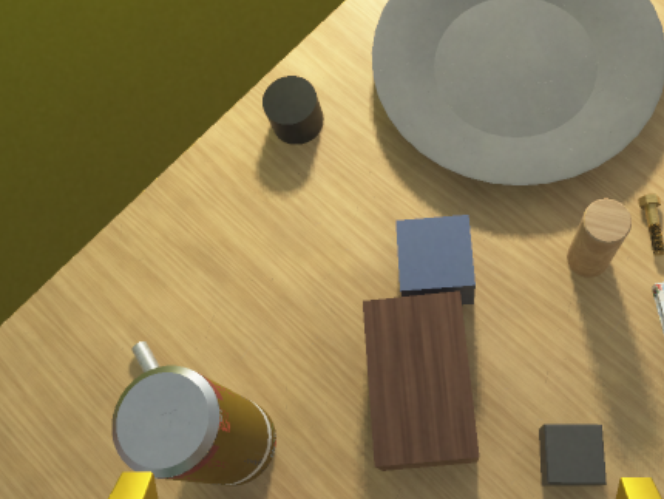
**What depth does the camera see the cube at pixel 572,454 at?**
440 millimeters

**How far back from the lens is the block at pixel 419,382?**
448 millimeters

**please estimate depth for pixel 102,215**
1039 millimeters

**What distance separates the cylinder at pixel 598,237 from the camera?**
438 millimeters

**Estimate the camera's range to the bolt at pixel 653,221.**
498 millimeters

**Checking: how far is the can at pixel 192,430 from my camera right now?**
376 millimeters

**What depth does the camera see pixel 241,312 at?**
532 millimeters

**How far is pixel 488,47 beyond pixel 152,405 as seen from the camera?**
181 millimeters

